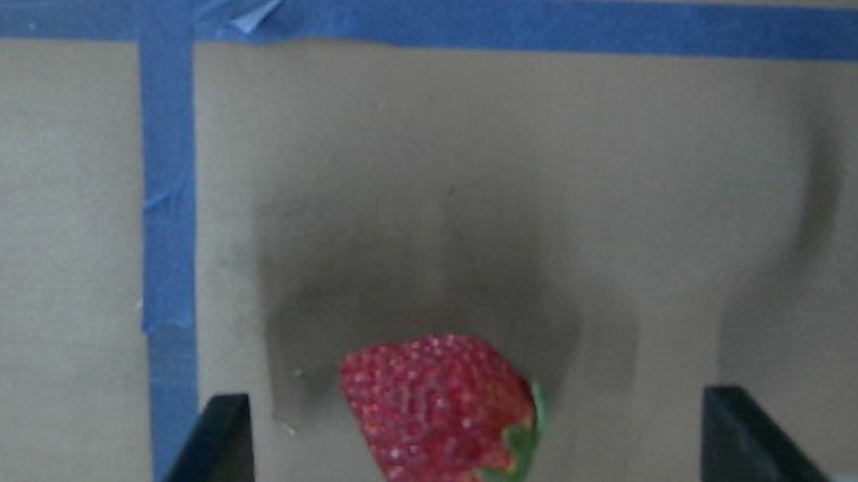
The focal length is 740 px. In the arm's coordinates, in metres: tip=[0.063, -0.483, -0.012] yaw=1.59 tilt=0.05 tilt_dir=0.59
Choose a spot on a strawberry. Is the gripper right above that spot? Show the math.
Strawberry: pixel (451, 420)
Spot straight below the gripper: (472, 406)
Error right in the picture ≈ -0.006 m
Error up in the picture ≈ 0.013 m
Picture right, in the arm's axes = (cos(yaw), sin(yaw)) = (cos(1.59), sin(1.59)) = (-0.019, 1.000)
Picture up, in the arm's axes = (-sin(yaw), cos(yaw)) = (-1.000, -0.019)
Move = error right * picture right + error up * picture up = -0.006 * (-0.019, 1.000) + 0.013 * (-1.000, -0.019) = (-0.013, -0.006) m
Goal = tip + move = (0.063, -0.483) + (-0.013, -0.006) = (0.050, -0.489) m
Length of the move = sqrt((-0.013)^2 + (-0.006)^2) = 0.014 m
Lined up (within 0.02 m)? 0.014 < 0.02, so yes
